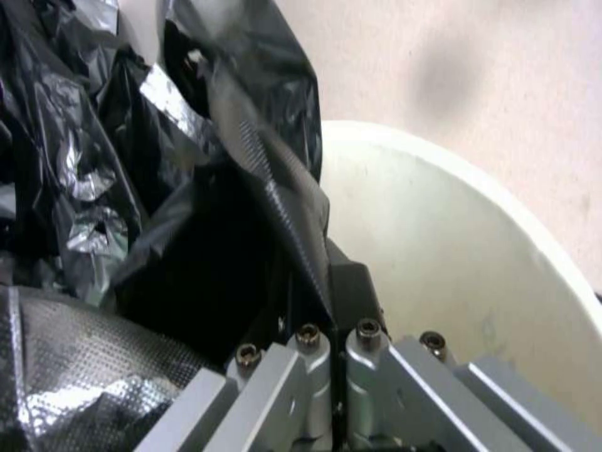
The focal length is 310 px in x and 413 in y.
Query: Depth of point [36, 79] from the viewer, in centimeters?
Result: Depth: 30.8 cm.
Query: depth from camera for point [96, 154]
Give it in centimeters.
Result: 31.9 cm from the camera.
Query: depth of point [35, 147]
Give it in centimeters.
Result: 31.5 cm from the camera.
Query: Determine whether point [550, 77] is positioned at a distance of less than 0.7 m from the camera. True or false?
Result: true
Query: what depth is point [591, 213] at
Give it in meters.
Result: Maybe 0.361 m.
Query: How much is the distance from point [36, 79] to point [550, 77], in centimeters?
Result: Approximately 52.8 cm.
